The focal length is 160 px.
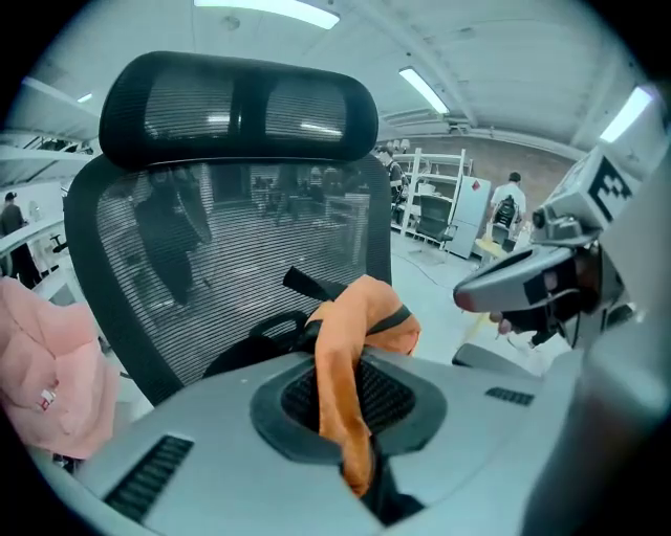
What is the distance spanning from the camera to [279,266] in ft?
0.77

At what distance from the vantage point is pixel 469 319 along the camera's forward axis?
1.31 metres

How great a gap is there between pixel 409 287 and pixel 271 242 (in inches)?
74.12

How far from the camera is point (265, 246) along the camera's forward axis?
0.716 feet

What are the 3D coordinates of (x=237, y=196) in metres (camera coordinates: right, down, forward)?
(-0.132, -0.092, 0.179)

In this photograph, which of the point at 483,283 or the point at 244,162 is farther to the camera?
the point at 244,162

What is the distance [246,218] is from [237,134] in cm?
11.0

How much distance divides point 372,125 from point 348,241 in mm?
199

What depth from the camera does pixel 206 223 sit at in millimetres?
162

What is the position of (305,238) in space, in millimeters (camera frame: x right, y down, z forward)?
(-52, -45, 250)

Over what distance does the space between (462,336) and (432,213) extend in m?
1.81

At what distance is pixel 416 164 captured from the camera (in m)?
2.90

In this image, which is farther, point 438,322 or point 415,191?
point 415,191

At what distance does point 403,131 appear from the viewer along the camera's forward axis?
3110 millimetres

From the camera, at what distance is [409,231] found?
359.9cm

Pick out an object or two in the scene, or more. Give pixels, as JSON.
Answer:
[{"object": "bag", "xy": [338, 404]}]

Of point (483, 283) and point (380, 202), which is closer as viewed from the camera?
point (483, 283)

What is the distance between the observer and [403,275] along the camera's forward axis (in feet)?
6.68
